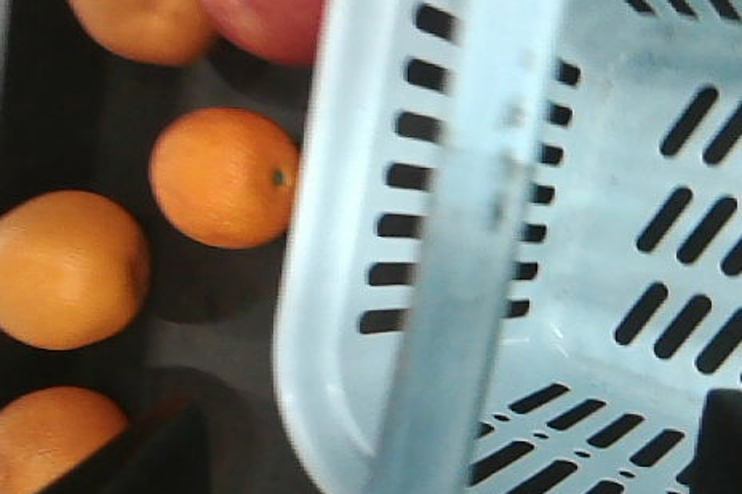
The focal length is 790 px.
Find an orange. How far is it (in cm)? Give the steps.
Pixel: (59, 270)
Edges: (27, 201), (97, 340)
Size in the image = √((97 - 27)² + (340 - 201)²) = 156 px
Real size ≈ 8.7 cm
Depth = focal length · real size / size in the image = 790 · 8.7 / 156 = 44.1 cm
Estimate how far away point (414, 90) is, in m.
0.24
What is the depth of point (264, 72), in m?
0.44
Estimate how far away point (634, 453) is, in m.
0.28
